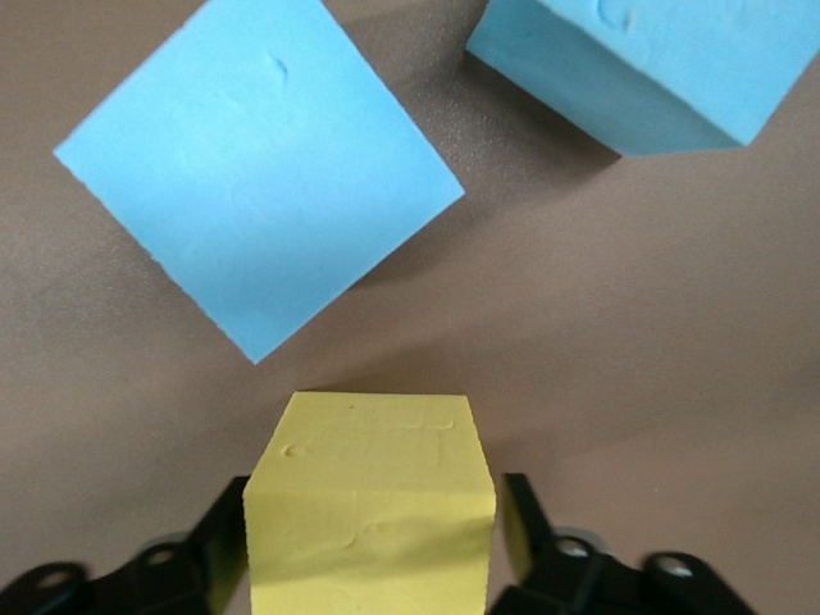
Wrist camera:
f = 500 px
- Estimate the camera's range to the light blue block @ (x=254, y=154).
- 10.0 cm
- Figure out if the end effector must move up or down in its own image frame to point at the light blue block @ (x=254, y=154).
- up
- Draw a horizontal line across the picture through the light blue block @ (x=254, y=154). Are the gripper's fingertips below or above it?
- below
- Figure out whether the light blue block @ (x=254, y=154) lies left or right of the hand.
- left
